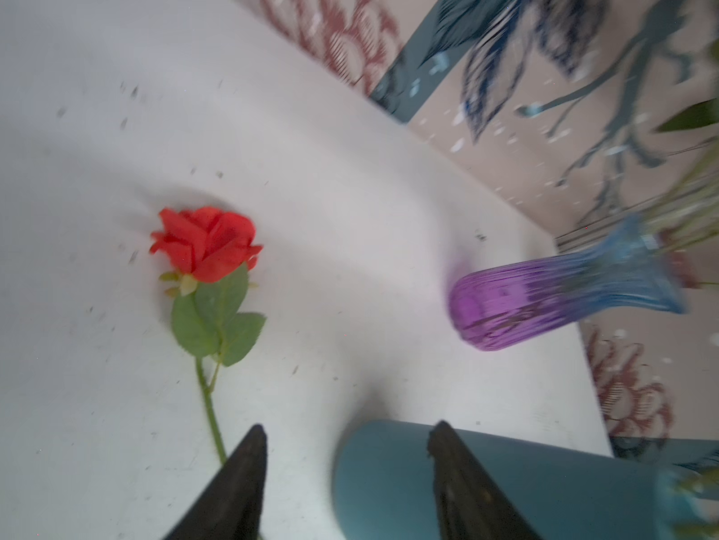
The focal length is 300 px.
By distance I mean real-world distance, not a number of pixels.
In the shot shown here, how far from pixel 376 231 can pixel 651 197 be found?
27.11 inches

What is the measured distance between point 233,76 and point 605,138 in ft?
2.13

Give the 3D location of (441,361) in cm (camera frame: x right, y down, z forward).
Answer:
(10.7, 11.1, 40.3)

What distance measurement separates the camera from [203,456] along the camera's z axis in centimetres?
21.7

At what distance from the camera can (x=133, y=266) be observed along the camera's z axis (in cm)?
22.7

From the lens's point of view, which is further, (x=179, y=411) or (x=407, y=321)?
(x=407, y=321)

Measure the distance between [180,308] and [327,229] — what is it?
183 mm

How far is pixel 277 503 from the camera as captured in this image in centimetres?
23.7

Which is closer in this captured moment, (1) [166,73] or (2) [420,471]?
(2) [420,471]

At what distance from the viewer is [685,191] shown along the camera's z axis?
65.6 cm

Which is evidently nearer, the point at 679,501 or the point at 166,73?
the point at 679,501

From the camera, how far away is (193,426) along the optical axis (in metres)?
0.22

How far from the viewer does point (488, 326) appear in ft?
1.31

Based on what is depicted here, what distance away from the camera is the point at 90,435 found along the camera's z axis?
18.6cm

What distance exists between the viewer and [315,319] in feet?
1.02

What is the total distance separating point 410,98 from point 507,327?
38.1 centimetres

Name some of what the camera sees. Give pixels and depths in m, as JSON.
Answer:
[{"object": "red rose", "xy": [208, 242], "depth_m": 0.225}]

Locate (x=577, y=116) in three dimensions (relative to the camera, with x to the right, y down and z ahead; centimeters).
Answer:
(38.6, -25.5, 54.6)
